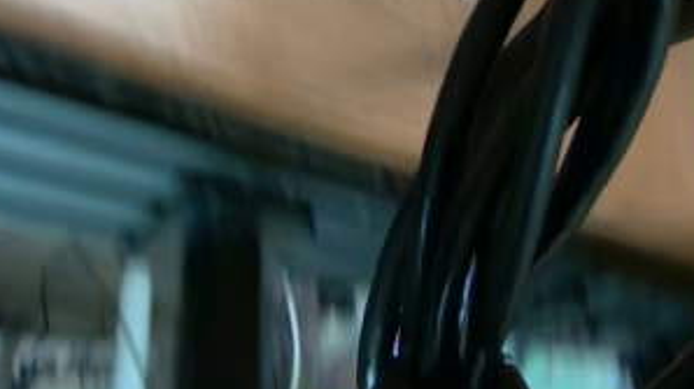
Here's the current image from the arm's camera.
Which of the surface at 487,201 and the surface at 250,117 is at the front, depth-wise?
The surface at 487,201.
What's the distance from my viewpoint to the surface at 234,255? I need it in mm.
246 mm.
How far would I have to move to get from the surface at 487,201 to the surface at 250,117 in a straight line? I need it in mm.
156 mm.
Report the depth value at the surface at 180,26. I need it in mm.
206 mm.
